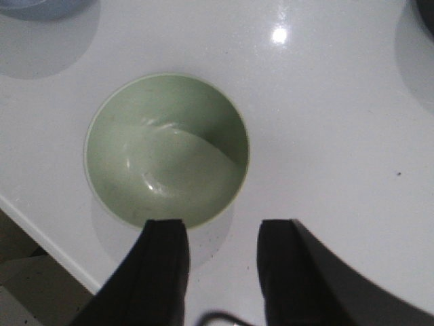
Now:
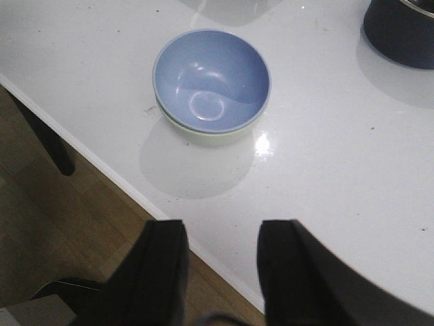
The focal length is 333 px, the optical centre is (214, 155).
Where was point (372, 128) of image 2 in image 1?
[398, 172]
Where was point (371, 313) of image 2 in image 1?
on the gripper
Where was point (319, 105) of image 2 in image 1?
[328, 135]
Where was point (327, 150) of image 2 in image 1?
[331, 211]
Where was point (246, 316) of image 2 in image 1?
hidden
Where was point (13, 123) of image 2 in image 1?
out of view
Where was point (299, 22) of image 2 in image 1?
out of view
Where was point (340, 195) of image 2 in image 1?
hidden
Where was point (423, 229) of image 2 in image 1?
out of view
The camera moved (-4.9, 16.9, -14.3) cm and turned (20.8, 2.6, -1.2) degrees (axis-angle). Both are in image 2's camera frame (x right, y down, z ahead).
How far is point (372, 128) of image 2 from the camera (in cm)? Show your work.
Same point in image 1: (398, 172)
Lens distortion: small
Without the rotation = (398, 172) rotated by (-20.8, -2.6, 1.2) degrees = (393, 303)
Parallax in y = 303 − 128 = 175 px
Pixels from centre = 303 − 155 = 148 px
Depth = (focal length × move down − pixels from centre × move ahead) ÷ parallax = (333 × 16.9 − 148 × (-14.3)) ÷ 175 = (5627.7 − (-2116.4)) ÷ 175 = 7744.1 ÷ 175 = 44.3 cm
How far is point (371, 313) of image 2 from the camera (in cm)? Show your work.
Same point in image 1: it moves with the camera, so can't triangulate
Estimated depth ≈ 6.8 cm
